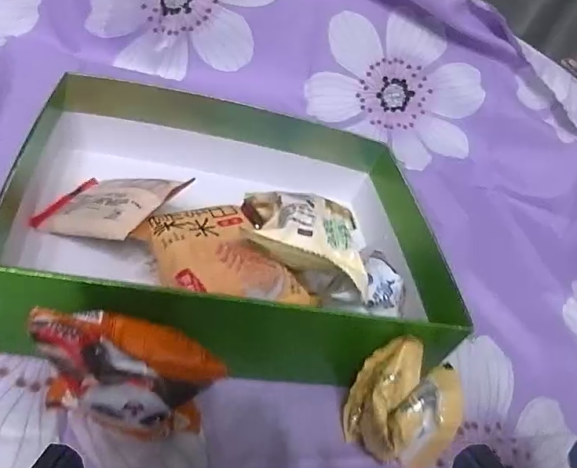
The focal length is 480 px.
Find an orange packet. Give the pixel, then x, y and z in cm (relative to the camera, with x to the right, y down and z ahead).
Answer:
[118, 374], at (-6.6, 5.3, 17.3)

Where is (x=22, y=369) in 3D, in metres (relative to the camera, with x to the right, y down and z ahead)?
(-0.143, 0.068, 0.224)

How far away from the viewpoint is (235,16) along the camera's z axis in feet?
1.80

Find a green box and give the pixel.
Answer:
(196, 331)

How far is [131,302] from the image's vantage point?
0.21 metres

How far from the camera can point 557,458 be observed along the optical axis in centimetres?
31.1

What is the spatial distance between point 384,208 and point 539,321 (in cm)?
20.6

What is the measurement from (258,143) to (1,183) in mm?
207

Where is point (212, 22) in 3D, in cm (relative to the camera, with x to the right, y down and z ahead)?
(-8.9, -26.1, 54.6)

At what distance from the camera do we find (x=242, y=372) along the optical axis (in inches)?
10.55

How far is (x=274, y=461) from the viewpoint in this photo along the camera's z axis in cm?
24.0

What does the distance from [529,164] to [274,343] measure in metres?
0.54

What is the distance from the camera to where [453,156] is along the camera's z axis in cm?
61.9

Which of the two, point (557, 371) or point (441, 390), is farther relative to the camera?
point (557, 371)

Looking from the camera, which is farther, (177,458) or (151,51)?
(151,51)

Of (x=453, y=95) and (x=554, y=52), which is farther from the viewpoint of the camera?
(x=554, y=52)

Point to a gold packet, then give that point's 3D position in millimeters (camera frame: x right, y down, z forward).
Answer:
[406,411], at (66, 96, 247)

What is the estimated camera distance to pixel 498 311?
0.42 metres

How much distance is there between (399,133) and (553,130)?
245mm

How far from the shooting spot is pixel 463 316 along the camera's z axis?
0.28 meters
